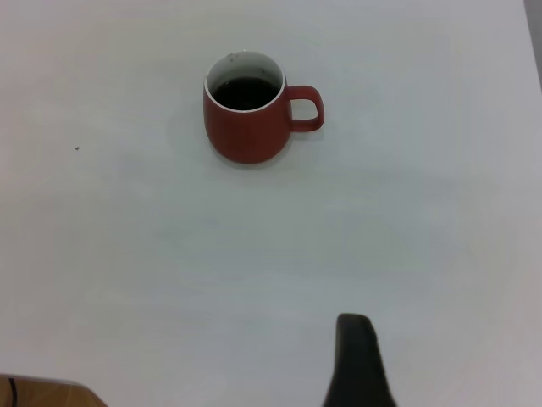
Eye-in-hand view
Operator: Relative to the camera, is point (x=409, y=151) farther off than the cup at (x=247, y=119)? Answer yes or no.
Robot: Yes.
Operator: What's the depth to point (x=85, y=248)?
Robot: ~52 cm.
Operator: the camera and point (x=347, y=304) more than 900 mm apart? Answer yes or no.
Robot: No.
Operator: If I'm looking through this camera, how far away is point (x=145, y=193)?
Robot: ~55 cm.
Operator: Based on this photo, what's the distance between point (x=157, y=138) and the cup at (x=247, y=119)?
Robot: ~14 cm.
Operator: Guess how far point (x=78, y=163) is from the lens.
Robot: ~57 cm.
